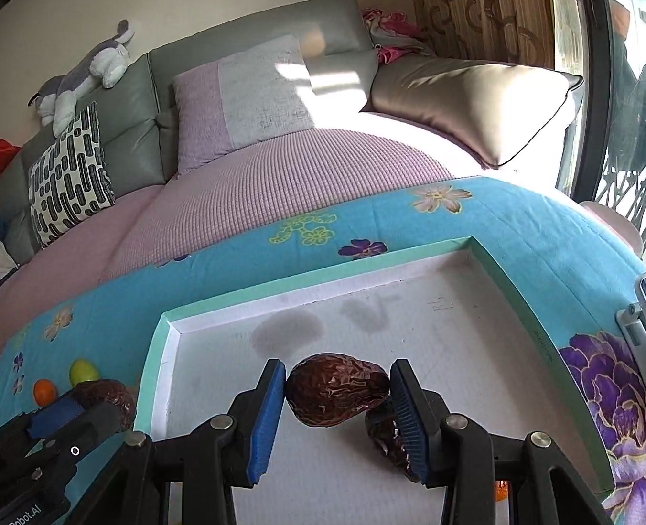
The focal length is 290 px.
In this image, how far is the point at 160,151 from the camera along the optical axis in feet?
2.77

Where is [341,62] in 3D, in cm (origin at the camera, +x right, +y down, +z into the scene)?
(5.2, -64.5, 78.0)

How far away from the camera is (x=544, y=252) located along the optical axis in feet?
0.77

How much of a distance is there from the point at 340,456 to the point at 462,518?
0.444ft

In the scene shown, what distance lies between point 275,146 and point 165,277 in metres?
0.40

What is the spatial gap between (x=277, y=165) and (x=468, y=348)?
1.464 feet

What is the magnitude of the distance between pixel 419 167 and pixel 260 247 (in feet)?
0.94

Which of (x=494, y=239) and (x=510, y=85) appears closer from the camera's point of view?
(x=494, y=239)

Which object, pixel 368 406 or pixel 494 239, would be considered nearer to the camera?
pixel 368 406

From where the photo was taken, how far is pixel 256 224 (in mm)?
424

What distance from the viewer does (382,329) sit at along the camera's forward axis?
0.715ft

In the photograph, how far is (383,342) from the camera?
0.21 meters

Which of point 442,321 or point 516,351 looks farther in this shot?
point 442,321

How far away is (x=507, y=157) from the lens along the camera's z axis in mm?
403

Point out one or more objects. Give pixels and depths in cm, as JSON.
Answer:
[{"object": "tray", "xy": [464, 314], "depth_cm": 21.0}, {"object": "date", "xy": [332, 396], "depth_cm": 10.5}]

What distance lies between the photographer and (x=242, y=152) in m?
0.65

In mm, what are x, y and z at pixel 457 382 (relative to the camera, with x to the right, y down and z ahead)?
(90, 80, 170)

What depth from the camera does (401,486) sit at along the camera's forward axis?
128 mm
